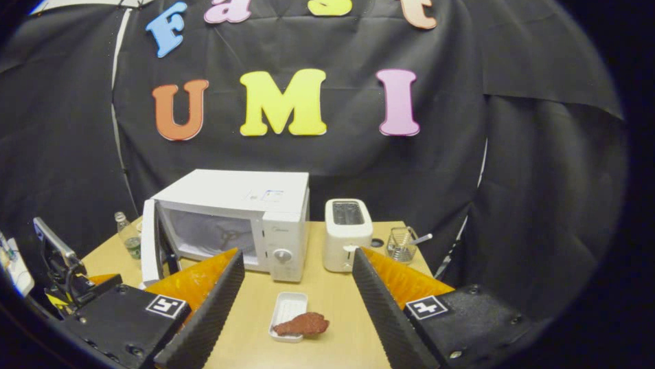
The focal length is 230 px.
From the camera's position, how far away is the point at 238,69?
0.783m

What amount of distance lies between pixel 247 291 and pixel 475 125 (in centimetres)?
112.2

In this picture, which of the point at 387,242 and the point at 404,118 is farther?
the point at 404,118

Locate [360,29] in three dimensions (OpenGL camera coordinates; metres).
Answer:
(0.179, 0.736, -0.715)

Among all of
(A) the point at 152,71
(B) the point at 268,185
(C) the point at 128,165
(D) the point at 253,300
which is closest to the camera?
(D) the point at 253,300

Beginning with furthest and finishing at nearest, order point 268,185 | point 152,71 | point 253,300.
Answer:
1. point 152,71
2. point 268,185
3. point 253,300

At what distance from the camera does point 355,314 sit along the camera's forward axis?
1.493 feet

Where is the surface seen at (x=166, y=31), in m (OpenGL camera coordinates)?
(-0.780, 0.876, -0.612)

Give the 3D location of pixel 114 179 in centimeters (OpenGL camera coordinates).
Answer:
(-106.7, -0.3, -71.9)

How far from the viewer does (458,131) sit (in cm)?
82.9

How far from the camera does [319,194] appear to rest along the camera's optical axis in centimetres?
96.6

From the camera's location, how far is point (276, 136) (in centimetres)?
88.7

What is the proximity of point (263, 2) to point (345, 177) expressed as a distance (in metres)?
1.023

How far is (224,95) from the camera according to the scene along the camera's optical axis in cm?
79.7

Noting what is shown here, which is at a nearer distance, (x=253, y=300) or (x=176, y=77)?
(x=253, y=300)

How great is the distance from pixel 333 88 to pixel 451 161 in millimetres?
633

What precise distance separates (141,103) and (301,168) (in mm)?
935

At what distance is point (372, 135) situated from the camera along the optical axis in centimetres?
86.7

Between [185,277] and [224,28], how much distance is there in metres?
1.096

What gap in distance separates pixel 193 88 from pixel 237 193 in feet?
2.126

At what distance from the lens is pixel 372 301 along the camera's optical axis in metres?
0.108

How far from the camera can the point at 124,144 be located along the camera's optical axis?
2.657 ft

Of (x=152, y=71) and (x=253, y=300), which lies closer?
(x=253, y=300)
